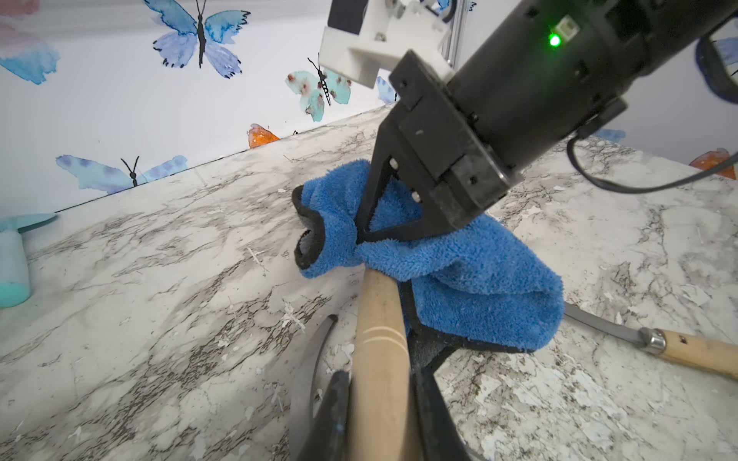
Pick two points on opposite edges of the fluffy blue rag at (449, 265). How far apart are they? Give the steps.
Actual span ≈ 17.5 cm
Edge pixels: (294, 201), (562, 312)
Span in pixels = sqrt((562 - 294)^2 + (312 - 201)^2) = 290 px
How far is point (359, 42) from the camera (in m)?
0.14
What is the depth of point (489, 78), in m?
0.10
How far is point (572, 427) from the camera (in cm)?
17.0
